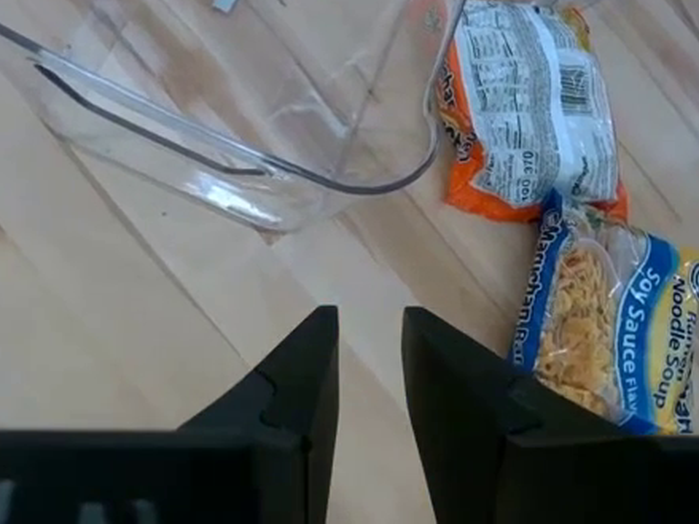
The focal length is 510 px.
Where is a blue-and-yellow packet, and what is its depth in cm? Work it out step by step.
Position in the image: (615, 293)
Edges: (526, 297), (694, 334)
Span in pixels = √((694 − 526)² + (334 − 297)²) = 172 px
True span ≈ 9.0 cm
Depth = focal length × true span / span in pixels = 510 × 9.0 / 172 = 26.7 cm
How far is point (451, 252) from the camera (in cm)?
28.3
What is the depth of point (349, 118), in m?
0.283
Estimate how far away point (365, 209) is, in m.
0.274
